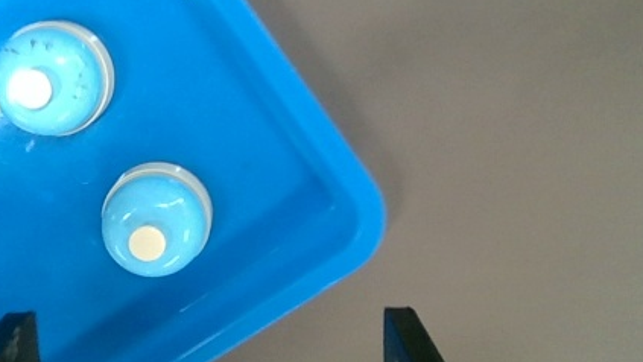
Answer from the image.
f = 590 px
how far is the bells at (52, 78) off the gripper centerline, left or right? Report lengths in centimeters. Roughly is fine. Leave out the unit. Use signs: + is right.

-9

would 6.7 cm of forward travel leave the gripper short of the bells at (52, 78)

Yes.

